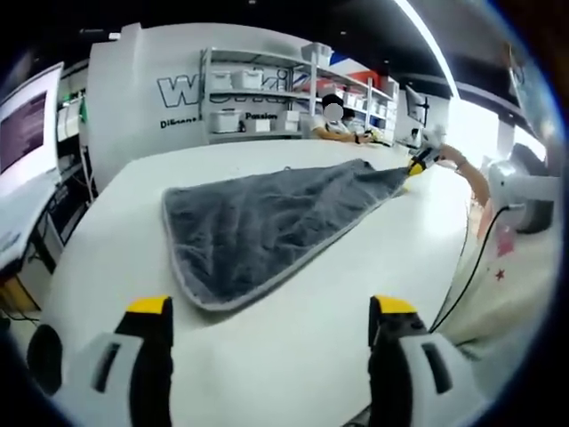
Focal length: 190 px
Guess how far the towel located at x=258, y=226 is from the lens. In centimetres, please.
28 centimetres
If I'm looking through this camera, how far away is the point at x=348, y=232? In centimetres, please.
29 centimetres
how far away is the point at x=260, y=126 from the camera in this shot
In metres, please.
2.33 metres
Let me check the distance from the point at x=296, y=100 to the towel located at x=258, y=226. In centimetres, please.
337 centimetres
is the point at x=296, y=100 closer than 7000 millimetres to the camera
yes
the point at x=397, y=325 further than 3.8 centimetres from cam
yes
